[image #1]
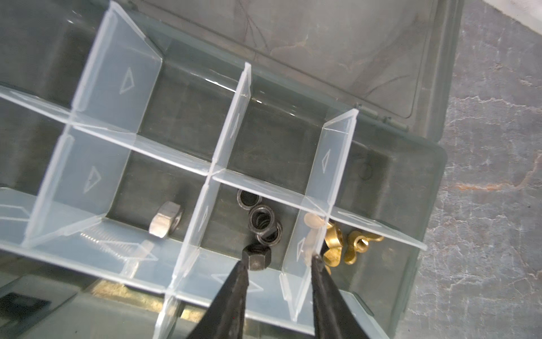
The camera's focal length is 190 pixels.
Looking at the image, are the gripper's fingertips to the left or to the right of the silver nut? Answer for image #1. right
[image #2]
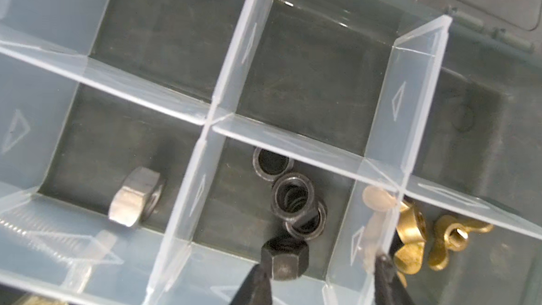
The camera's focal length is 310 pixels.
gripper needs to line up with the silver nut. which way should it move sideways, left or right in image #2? left
